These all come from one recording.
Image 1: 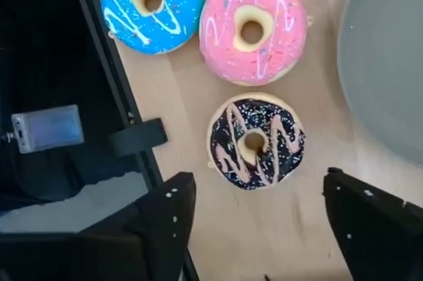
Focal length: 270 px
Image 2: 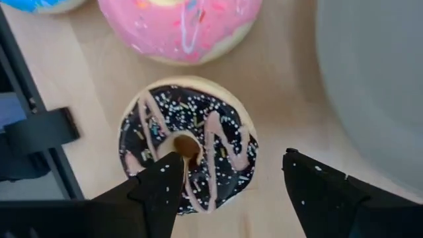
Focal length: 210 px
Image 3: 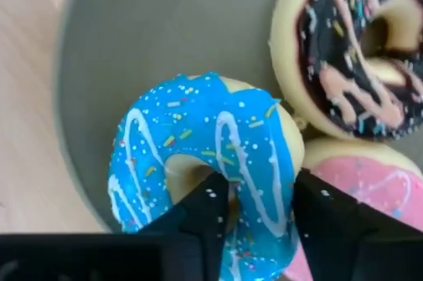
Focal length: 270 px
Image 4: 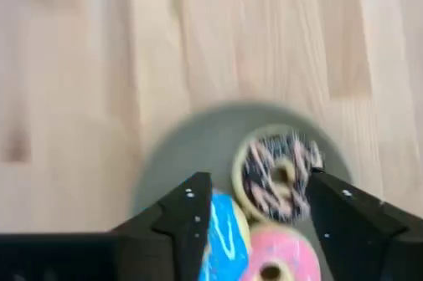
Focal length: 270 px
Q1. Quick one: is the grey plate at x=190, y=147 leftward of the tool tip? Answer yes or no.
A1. Yes

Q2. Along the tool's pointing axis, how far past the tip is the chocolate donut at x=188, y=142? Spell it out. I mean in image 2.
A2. One centimetre

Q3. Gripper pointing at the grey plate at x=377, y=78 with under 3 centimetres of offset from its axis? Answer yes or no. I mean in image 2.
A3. No

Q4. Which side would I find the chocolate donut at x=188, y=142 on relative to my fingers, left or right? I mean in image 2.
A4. Left

